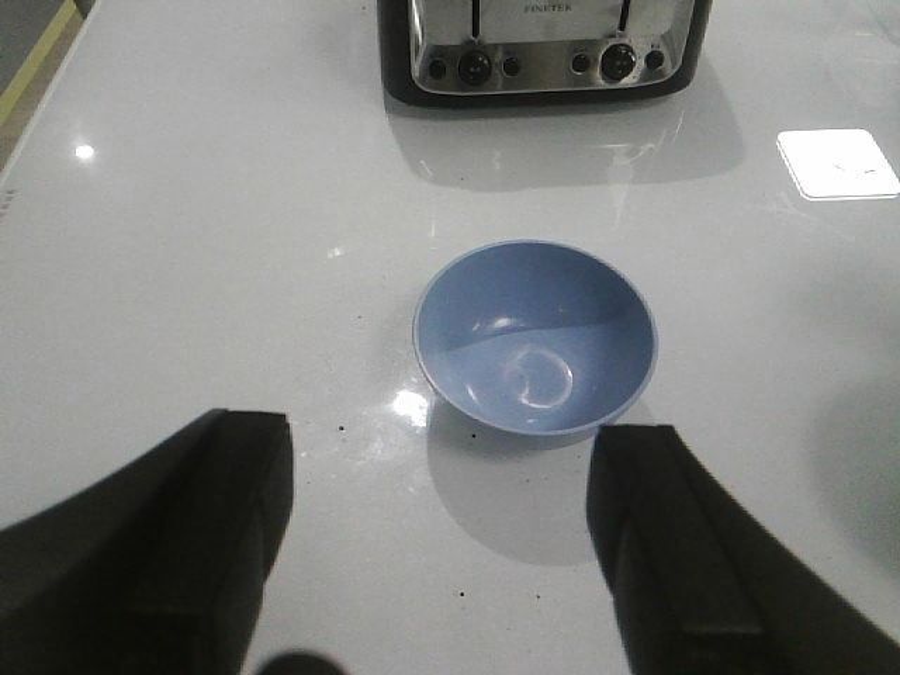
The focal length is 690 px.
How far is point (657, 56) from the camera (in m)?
0.554
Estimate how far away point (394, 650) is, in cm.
33.2
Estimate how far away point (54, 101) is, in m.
0.614
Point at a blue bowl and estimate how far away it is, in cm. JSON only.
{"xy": [536, 338], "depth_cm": 43.7}
